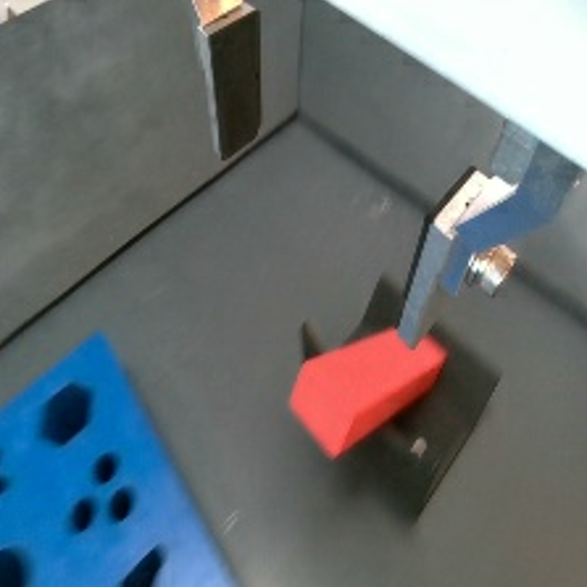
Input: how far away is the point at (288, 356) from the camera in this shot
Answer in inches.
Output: ~15.4 inches
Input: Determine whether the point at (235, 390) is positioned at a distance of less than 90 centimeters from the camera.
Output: Yep
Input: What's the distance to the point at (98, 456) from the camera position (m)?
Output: ~0.299 meters
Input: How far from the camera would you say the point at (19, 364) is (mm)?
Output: ~408 millimeters
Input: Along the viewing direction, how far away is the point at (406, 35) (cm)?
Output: ~7.9 centimeters
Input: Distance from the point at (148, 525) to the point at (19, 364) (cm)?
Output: ~23.3 centimeters
